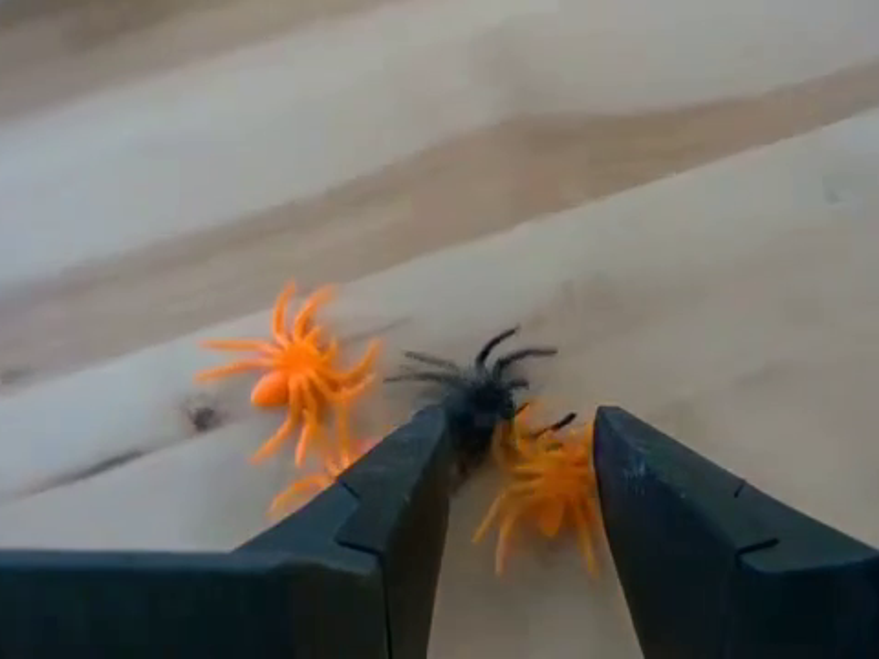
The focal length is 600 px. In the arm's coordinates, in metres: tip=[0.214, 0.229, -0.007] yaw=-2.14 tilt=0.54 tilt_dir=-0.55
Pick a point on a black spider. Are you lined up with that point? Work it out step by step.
Black spider: pixel (477, 387)
Spot straight below the gripper: (528, 438)
Error right in the image ~ -0.010 m
Error up in the image ~ 0.009 m
Image right, in the arm's axes = (cos(yaw), sin(yaw)) = (cos(-2.14), sin(-2.14)) = (-0.539, -0.842)
Image up, in the arm's axes = (-sin(yaw), cos(yaw)) = (0.842, -0.539)
Move = error right * image right + error up * image up = -0.010 * (-0.539, -0.842) + 0.009 * (0.842, -0.539) = (0.013, 0.004) m
Target = tip + move = (0.214, 0.229) + (0.013, 0.004) = (0.227, 0.233) m
Length of the move = sqrt(0.013**2 + 0.004**2) = 0.014 m
Lined up (within 0.02 m)? 0.014 < 0.02, so yes
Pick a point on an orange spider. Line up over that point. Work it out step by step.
Orange spider: pixel (301, 385)
Spot straight below the gripper: (528, 438)
Error right in the image ~ -0.043 m
Error up in the image ~ 0.009 m
Image right, in the arm's axes = (cos(yaw), sin(yaw)) = (cos(-2.14), sin(-2.14)) = (-0.539, -0.842)
Image up, in the arm's axes = (-sin(yaw), cos(yaw)) = (0.842, -0.539)
Move = error right * image right + error up * image up = -0.043 * (-0.539, -0.842) + 0.009 * (0.842, -0.539) = (0.031, 0.031) m
Target = tip + move = (0.214, 0.229) + (0.031, 0.031) = (0.245, 0.260) m
Length of the move = sqrt(0.031**2 + 0.031**2) = 0.044 m
Lined up to begin with (within 0.02 m)? 0.044 >= 0.02, so no
